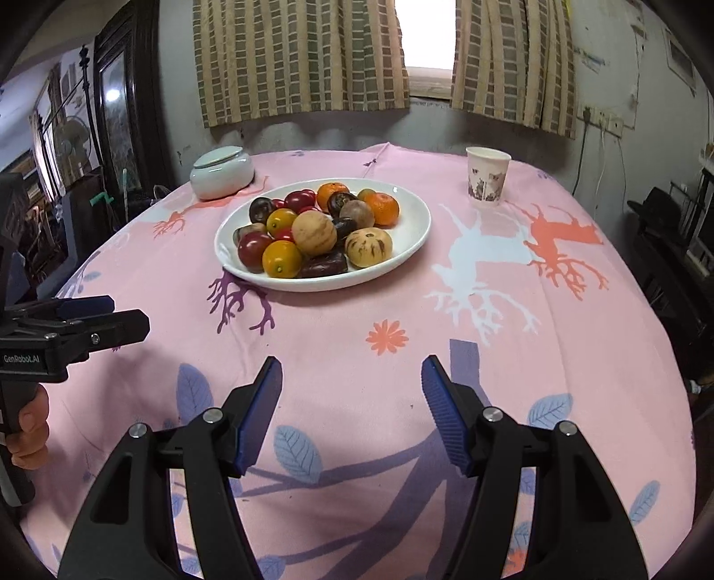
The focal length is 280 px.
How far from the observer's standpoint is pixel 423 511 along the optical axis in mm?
116

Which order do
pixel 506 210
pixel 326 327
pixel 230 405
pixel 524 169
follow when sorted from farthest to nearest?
pixel 524 169, pixel 506 210, pixel 326 327, pixel 230 405

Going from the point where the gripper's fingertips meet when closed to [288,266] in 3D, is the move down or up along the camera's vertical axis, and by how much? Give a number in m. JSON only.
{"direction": "up", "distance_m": 0.059}

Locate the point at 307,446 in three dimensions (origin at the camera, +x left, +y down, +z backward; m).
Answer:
(0.030, 0.099, -0.154)

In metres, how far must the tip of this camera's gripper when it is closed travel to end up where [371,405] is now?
0.061

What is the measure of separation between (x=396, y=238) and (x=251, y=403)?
10.32 inches

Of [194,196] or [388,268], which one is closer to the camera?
[388,268]

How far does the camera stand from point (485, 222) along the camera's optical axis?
0.334 metres

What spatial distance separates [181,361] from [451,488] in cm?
23.3

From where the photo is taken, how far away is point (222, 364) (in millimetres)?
202

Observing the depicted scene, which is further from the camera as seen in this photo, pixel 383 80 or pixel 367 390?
pixel 383 80

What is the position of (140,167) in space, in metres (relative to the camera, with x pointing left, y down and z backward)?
(1.138, -0.662, -1.023)

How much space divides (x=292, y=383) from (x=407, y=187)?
14.38 inches

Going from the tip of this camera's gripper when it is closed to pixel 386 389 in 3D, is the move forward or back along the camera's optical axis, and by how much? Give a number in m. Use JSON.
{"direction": "forward", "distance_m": 0.053}

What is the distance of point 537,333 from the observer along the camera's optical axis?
0.196m

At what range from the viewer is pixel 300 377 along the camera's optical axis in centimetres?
19.3

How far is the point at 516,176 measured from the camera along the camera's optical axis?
0.464 meters

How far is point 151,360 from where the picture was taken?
0.665 ft

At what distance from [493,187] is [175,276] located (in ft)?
1.512

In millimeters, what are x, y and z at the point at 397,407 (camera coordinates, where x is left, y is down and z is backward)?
(-29, 78, -171)

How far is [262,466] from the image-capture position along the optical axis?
14.2 cm

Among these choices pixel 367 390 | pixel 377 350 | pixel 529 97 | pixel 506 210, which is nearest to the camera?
pixel 367 390

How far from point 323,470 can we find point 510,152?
114.2cm

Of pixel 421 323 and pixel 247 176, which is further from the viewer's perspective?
pixel 247 176

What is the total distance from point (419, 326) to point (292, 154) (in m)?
0.598

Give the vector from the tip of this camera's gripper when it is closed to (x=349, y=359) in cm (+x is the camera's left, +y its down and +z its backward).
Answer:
(0.5, 1.5, -7.3)

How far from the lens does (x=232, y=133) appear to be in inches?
41.97
